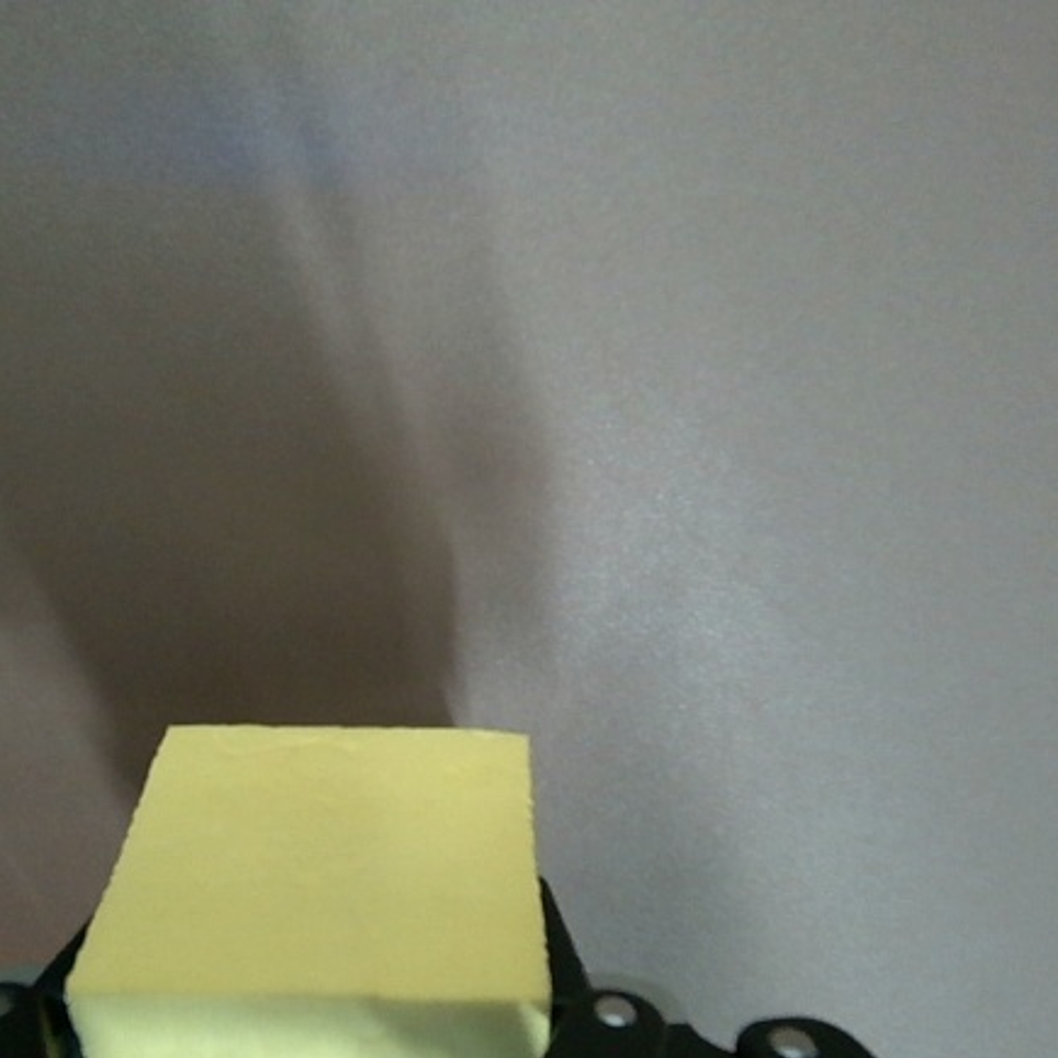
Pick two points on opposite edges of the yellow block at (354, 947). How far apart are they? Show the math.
Actual size ≈ 5.7 cm
Opposite edges: (83, 947), (543, 947)
Size in pixels = 543 − 83 = 460 px
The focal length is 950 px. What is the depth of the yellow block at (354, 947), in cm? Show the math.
Distance from the camera = focal length × actual size / size in pixels = 950 × 5.7 / 460 = 11.8 cm
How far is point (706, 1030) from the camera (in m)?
0.227
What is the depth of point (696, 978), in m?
0.221
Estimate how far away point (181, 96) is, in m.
0.156
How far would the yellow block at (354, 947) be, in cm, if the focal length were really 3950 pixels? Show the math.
Distance from the camera = focal length × actual size / size in pixels = 3950 × 5.7 / 460 = 48.9 cm
